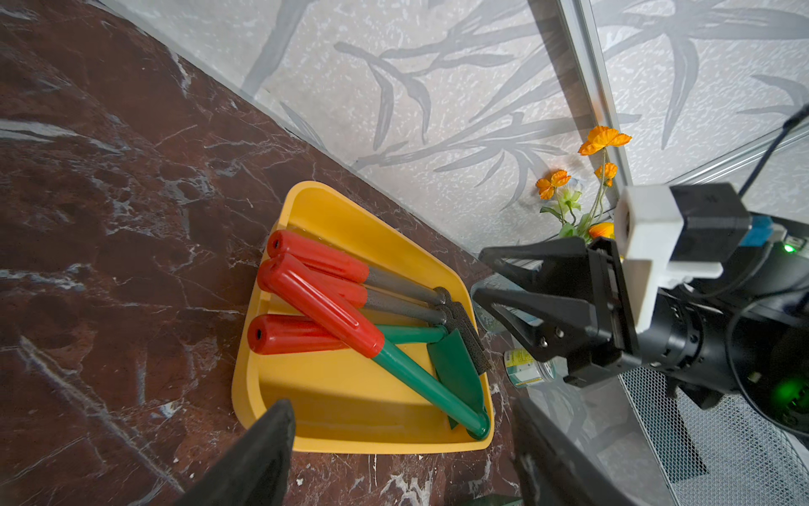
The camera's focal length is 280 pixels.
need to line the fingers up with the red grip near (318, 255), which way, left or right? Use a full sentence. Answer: Relative to my fingers, the red grip near (318, 255) is on my left.
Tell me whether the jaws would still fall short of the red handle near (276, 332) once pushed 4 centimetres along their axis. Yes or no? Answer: yes
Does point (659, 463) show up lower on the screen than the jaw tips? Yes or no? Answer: Yes.
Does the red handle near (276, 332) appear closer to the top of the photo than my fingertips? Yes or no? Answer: Yes.
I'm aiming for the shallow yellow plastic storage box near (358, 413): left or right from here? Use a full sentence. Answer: In this image, the shallow yellow plastic storage box near (358, 413) sits on the gripper's left.
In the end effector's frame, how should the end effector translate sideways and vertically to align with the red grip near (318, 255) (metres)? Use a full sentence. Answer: The sideways and vertical offset from the gripper's axis to the red grip near (318, 255) is 0.075 metres left and 0.030 metres down.
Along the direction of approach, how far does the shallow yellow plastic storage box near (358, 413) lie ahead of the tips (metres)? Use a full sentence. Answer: Ignoring sideways offset, the shallow yellow plastic storage box near (358, 413) is ahead of the fingertips along the tool axis by 0.147 metres.
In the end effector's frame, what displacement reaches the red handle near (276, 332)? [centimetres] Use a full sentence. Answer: Measured from the fingertips in the gripper's own frame, the red handle near (276, 332) lies 8.6 centimetres left, 4.5 centimetres down and 8.7 centimetres forward.
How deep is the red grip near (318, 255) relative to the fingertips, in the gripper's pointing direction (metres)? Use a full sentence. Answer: Only counting the approach direction, the red grip near (318, 255) is forward of the fingertip plane by 0.163 metres.
